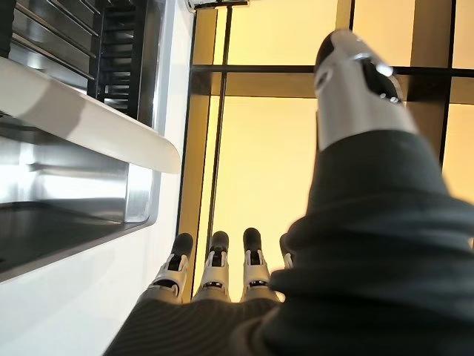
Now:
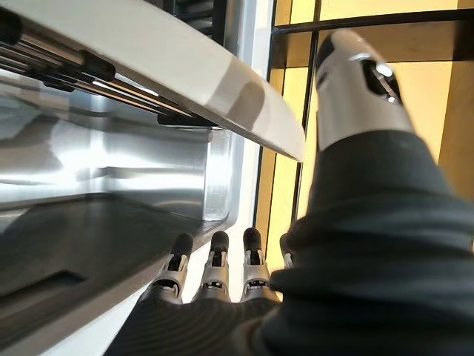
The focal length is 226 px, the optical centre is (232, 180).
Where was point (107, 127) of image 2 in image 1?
[37, 140]
